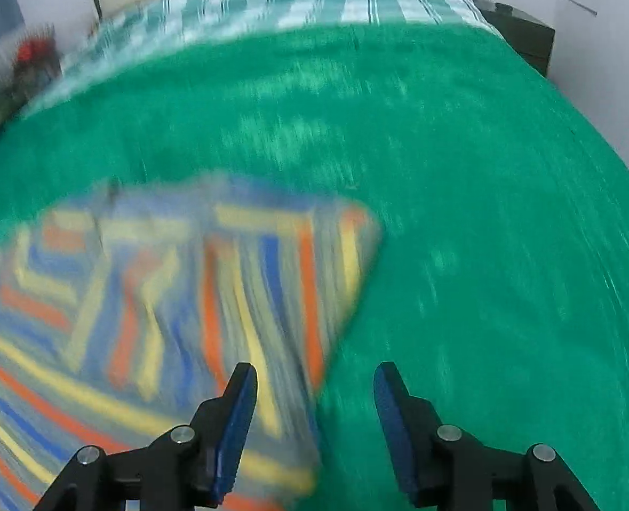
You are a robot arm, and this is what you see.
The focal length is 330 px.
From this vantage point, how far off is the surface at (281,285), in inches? 7.9 in
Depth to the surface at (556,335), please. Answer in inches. 6.3 in
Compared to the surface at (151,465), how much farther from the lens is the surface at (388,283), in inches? 5.7 in
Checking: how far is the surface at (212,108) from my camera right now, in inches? 15.6 in
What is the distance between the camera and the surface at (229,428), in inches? 3.0 in
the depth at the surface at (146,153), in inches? 13.9 in
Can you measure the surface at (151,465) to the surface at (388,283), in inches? 6.7 in
